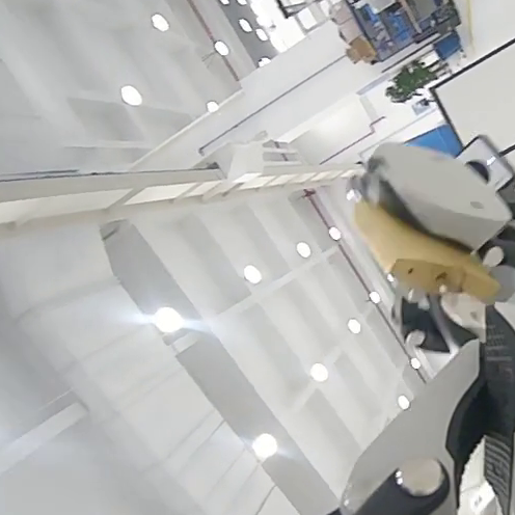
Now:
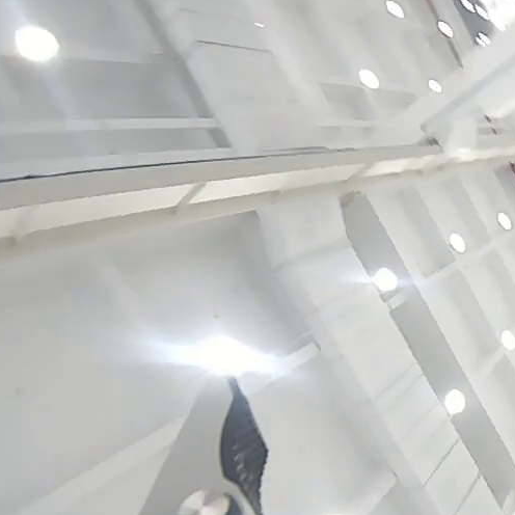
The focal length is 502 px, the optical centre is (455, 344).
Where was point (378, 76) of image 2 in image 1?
[143, 93]
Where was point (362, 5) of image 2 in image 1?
[121, 17]
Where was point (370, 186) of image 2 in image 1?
[138, 215]
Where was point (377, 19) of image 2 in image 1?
[139, 32]
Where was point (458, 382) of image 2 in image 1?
[267, 424]
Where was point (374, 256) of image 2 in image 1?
[151, 295]
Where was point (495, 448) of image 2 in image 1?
[315, 484]
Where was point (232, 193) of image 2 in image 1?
out of view
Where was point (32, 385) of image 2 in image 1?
out of view
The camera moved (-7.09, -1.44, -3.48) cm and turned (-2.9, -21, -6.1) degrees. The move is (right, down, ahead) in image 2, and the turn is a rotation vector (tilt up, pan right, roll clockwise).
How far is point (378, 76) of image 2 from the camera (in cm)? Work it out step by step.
Same point in image 1: (143, 93)
Lens distortion: too large to triangulate
Depth ≈ 558.3 cm
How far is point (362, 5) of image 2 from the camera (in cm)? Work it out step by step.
Same point in image 1: (121, 17)
Lens distortion: too large to triangulate
Depth ≈ 565.8 cm
